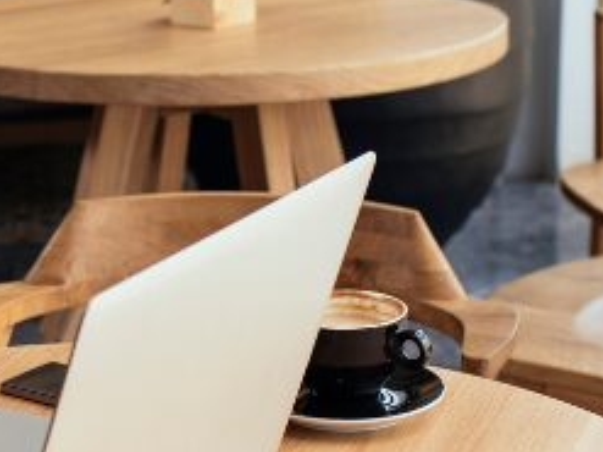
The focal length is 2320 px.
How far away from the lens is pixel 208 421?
139 cm

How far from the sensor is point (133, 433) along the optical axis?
1267 mm

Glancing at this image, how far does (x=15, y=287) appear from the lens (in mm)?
2220

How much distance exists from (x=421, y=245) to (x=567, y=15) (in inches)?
127

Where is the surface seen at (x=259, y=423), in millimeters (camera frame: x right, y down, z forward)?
(-27, 127, 1503)

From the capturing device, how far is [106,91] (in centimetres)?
316

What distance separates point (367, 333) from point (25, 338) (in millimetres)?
2720

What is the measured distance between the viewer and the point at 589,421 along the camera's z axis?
172 centimetres

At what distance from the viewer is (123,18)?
11.9ft

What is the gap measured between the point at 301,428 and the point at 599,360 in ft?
3.74

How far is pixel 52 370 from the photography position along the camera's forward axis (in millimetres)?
1831

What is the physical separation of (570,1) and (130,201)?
3.17 m

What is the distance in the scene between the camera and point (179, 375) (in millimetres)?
1288

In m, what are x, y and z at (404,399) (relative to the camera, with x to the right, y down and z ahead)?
(0.07, 0.13, 1.71)

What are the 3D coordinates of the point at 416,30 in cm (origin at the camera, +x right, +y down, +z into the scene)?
(17, -29, 346)

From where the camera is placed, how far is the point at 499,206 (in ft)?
17.4
